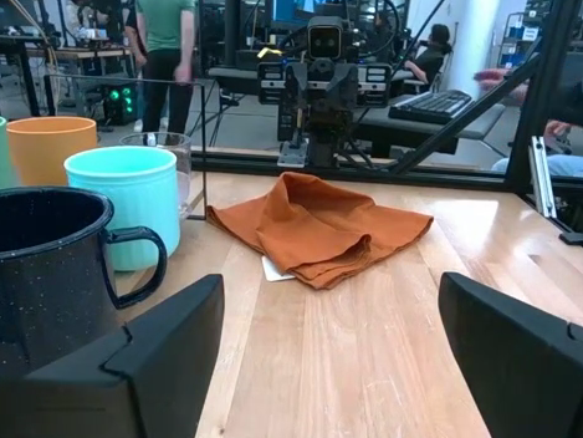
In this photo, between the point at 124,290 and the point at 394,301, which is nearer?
the point at 124,290

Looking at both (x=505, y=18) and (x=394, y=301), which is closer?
(x=394, y=301)

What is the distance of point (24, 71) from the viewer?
152.47 inches

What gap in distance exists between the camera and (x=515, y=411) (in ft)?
0.25

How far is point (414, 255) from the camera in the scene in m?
0.50

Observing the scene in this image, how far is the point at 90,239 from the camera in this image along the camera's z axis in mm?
221

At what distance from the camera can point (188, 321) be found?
7.9 cm

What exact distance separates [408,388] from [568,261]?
0.34m

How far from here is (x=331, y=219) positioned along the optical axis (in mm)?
573

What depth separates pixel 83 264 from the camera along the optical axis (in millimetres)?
224

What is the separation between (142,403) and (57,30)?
510.7 centimetres

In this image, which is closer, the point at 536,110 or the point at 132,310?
the point at 132,310

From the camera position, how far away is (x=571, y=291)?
436 mm

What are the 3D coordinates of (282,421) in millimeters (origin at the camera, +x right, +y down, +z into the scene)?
(-6, 137, 271)

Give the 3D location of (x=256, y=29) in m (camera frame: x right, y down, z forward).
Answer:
(-0.101, -0.554, 1.182)

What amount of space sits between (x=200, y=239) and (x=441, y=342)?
12.02 inches

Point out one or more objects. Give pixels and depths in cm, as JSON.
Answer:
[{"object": "navy mug", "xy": [15, 276], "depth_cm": 19.7}]

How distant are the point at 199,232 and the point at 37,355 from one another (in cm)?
31.1
